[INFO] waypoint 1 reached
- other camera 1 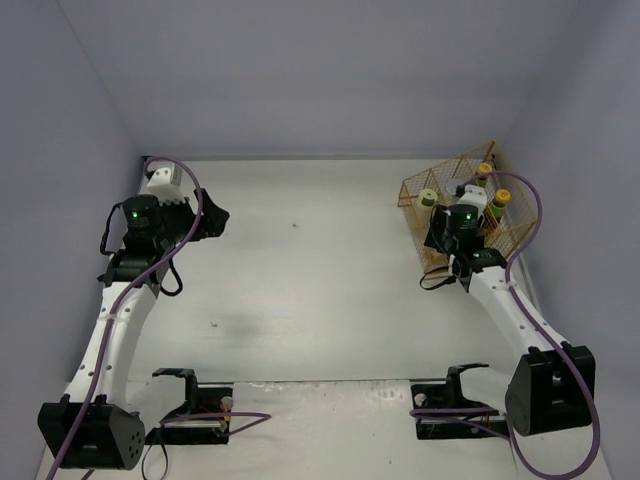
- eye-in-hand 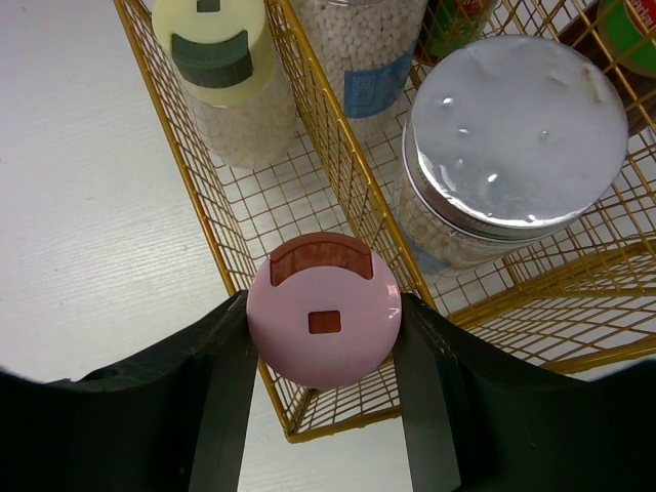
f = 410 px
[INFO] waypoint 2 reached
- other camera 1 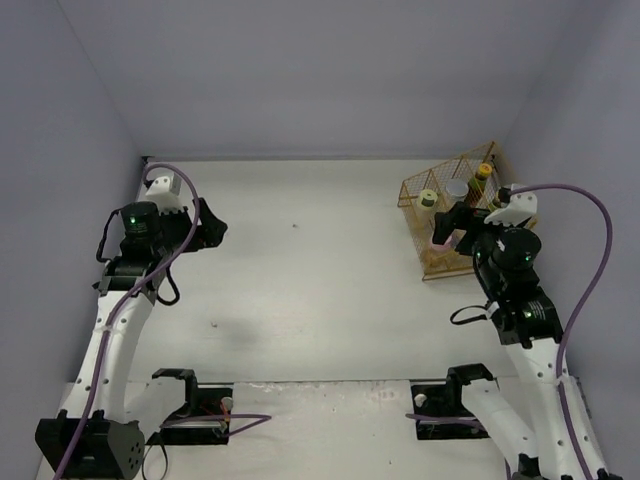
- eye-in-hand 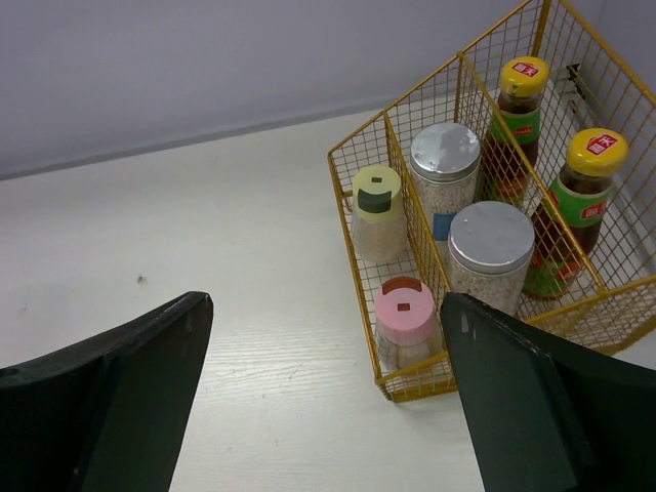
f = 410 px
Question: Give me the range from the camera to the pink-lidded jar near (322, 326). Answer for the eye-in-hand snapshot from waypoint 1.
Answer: about 12.8 centimeters

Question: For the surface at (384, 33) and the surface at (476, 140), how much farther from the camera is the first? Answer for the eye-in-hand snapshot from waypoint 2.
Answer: about 24.3 centimeters

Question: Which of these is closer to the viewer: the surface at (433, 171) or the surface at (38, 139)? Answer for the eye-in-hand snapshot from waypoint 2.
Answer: the surface at (433, 171)

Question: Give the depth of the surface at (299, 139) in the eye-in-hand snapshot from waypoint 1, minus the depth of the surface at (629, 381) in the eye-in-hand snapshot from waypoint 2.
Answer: 24.2 centimeters

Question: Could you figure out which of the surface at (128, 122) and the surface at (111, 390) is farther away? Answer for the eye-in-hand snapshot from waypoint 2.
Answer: the surface at (128, 122)

